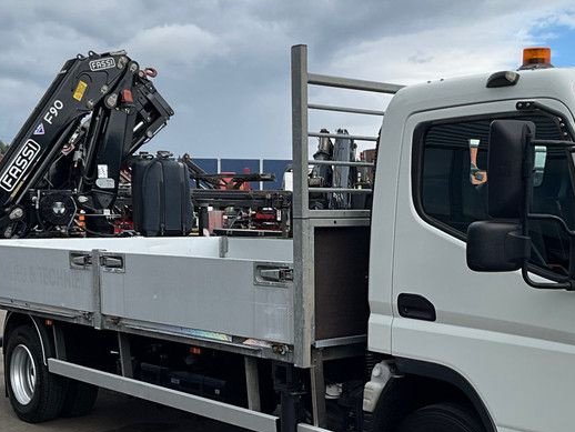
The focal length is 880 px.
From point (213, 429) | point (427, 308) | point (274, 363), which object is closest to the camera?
point (427, 308)

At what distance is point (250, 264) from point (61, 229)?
7.61 meters

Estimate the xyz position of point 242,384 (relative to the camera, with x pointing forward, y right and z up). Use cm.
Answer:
(539, -27, -103)

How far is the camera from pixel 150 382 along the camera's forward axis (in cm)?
630

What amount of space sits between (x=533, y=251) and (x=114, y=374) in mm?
3934

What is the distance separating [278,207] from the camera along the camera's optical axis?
12.4 m

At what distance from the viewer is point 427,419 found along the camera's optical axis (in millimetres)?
4105

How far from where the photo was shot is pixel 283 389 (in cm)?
480

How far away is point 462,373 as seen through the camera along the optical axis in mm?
3896

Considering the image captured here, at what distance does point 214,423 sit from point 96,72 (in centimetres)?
621

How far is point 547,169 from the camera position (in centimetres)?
367

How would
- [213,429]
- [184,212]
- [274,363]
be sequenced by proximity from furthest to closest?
[184,212], [213,429], [274,363]

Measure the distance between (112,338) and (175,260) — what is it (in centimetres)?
162

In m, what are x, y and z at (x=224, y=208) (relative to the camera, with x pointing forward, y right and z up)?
(15.52, -1.07, 0.12)

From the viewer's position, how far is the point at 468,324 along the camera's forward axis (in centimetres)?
390

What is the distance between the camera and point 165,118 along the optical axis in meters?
13.0

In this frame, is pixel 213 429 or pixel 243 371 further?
pixel 213 429

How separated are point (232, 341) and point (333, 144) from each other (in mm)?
1567

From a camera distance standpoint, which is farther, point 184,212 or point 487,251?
point 184,212

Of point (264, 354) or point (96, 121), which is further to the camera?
point (96, 121)

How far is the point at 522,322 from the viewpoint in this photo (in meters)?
3.66

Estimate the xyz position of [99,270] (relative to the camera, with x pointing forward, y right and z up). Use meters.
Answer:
(6.35, -1.31, -0.39)

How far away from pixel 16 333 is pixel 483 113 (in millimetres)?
5323
